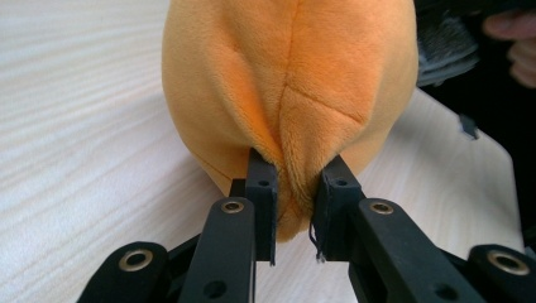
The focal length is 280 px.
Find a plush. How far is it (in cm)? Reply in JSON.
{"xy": [288, 72], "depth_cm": 7.6}
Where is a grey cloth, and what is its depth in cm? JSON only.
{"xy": [448, 44], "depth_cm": 20.8}
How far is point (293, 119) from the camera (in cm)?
8.0
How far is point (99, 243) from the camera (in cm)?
12.2
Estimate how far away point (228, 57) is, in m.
0.077
